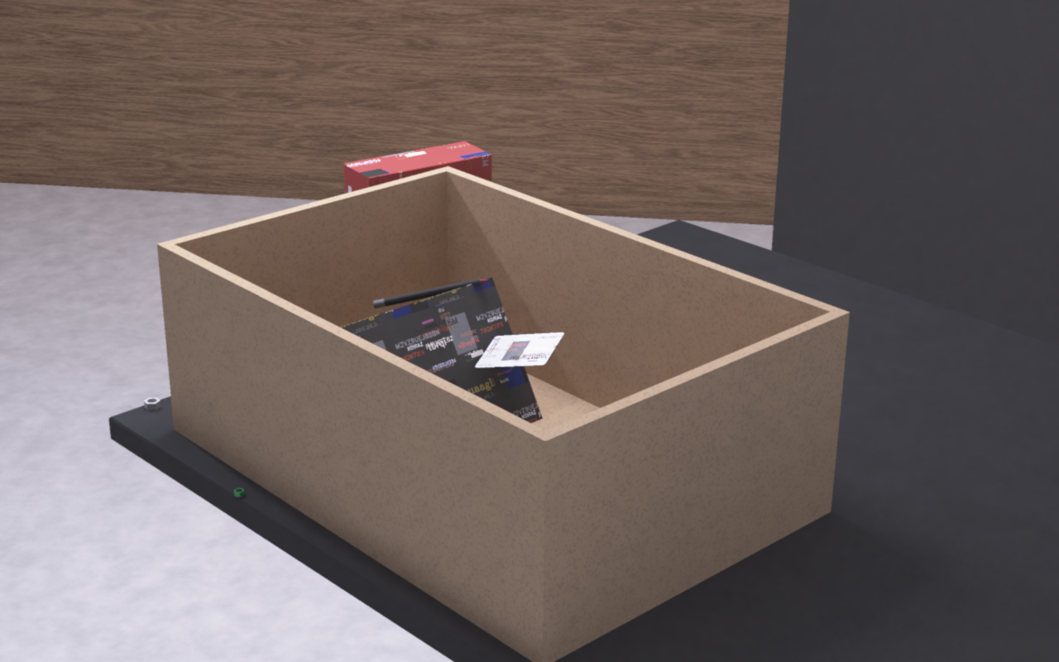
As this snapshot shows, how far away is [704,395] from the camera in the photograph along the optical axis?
56.67 inches

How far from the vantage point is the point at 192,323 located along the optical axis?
170.3cm

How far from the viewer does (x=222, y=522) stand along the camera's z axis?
318.4 cm

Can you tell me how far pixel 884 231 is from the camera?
3471 mm

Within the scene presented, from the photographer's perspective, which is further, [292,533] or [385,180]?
[385,180]

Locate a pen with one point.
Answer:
(426,293)

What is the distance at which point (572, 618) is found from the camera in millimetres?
1406

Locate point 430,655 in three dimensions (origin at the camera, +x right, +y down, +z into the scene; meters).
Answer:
(-0.169, 0.556, 2.781)

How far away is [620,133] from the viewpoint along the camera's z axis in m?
4.720

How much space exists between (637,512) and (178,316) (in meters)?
0.581

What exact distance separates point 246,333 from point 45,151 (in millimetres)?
3635

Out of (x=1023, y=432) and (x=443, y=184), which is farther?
(x=443, y=184)

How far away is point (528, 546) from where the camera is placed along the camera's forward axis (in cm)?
136.6

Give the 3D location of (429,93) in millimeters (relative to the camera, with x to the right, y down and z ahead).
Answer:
(-292, -694, 4755)

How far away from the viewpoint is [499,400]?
5.647 feet

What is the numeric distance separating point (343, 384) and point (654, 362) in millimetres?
398

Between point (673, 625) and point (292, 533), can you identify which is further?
point (292, 533)

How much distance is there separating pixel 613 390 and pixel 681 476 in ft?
1.253
